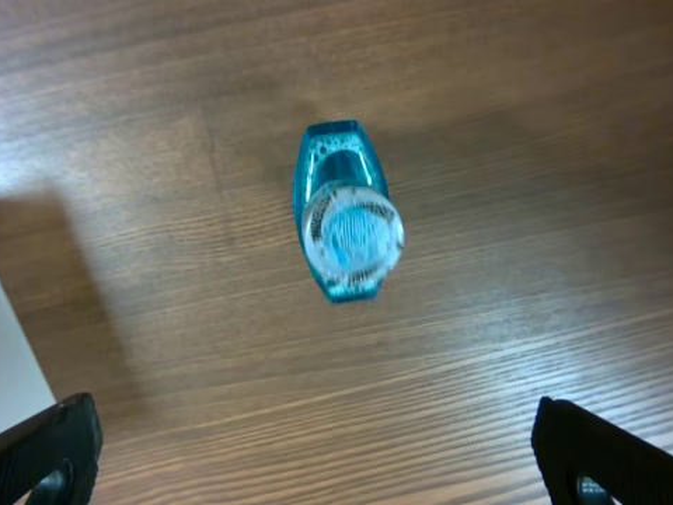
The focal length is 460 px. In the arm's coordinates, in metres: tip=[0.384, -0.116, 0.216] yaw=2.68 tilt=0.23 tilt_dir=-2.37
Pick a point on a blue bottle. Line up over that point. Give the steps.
Blue bottle: pixel (349, 225)
Where the gripper would land: (304, 233)
Gap right in the picture ≈ 0.011 m
Gap up in the picture ≈ 0.032 m
Picture right, in the arm's axes = (cos(yaw), sin(yaw)) = (cos(2.68), sin(2.68)) = (-0.895, 0.445)
Picture up, in the arm's axes = (-sin(yaw), cos(yaw)) = (-0.445, -0.895)
Move = gap right · picture right + gap up · picture up = 0.011 · (-0.895, 0.445) + 0.032 · (-0.445, -0.895) = (-0.024, -0.024) m
New position = tip + move = (0.384, -0.116) + (-0.024, -0.024) = (0.360, -0.140) m
Distance to move = √((-0.024)² + (-0.024)²) = 0.034 m
Lined up before moving (within 0.02 m)? 0.034 ≥ 0.02, so no
